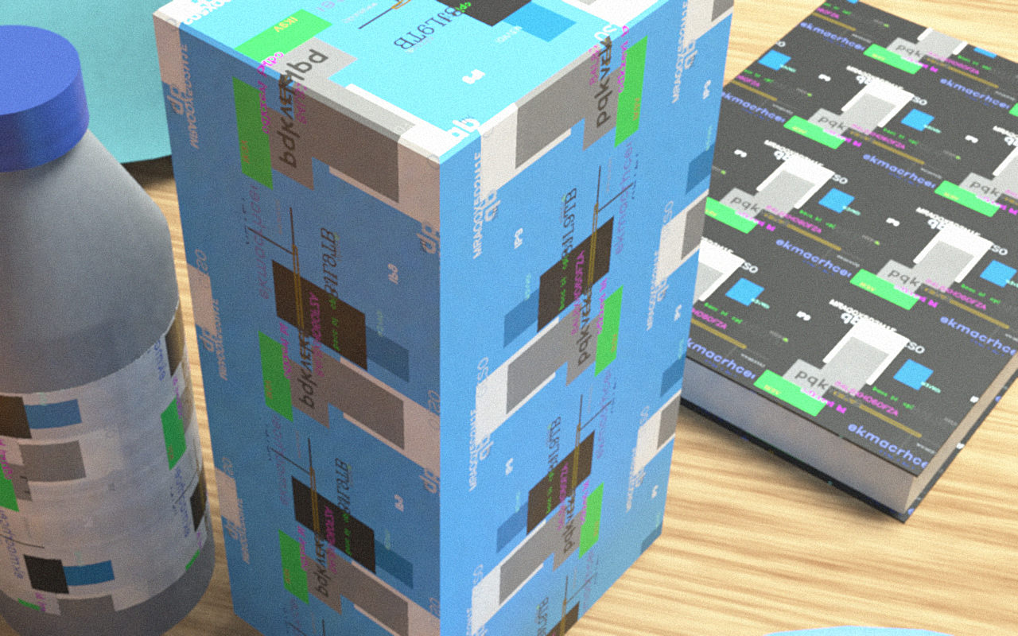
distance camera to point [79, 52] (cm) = 57.3
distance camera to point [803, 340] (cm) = 45.6
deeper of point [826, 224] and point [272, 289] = point [826, 224]
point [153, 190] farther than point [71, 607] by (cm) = 14.1
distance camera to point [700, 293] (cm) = 46.9
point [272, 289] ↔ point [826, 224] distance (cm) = 22.5
